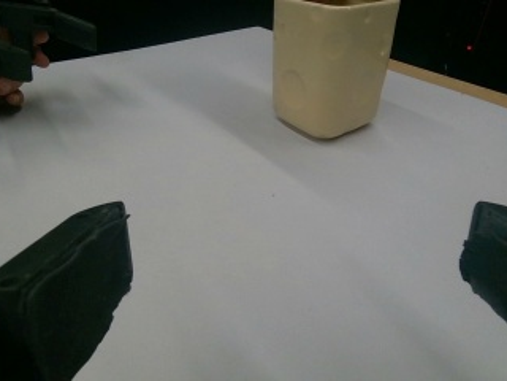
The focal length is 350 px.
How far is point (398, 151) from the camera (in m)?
0.298
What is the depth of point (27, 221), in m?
0.227
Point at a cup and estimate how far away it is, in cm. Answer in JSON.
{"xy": [331, 64], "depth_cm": 26.4}
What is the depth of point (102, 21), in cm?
59.6
